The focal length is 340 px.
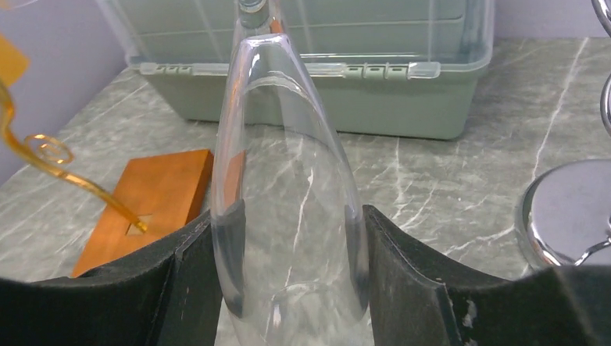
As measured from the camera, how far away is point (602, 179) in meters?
0.285

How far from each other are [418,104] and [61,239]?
454 millimetres

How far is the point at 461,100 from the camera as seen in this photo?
12.44 inches

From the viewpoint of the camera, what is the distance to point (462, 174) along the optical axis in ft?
1.131

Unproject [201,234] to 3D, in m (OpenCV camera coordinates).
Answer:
(-0.032, 0.019, 0.105)

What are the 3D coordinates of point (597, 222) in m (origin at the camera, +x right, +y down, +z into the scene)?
(0.234, 0.040, 0.265)

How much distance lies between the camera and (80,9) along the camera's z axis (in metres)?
0.629

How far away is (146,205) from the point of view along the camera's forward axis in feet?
1.304

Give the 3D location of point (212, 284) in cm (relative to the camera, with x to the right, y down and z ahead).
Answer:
(-3.1, 3.7, 11.4)

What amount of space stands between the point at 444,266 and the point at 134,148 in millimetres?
520

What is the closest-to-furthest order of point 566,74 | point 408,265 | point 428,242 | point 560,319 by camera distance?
point 560,319, point 408,265, point 428,242, point 566,74

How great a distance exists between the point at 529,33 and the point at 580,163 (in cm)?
24.2

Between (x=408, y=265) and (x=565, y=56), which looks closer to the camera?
(x=408, y=265)

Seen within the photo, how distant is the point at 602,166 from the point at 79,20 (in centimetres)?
81.3

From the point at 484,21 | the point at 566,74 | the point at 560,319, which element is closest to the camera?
the point at 560,319

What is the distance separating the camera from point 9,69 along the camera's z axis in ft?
1.007

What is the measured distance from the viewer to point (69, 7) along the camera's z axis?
0.612 m

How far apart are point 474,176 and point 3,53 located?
18.04 inches

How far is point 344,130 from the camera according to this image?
0.411 meters

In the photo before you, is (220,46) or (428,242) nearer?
(428,242)

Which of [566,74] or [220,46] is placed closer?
[220,46]

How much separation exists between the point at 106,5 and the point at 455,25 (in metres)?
0.370

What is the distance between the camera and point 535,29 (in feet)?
1.451
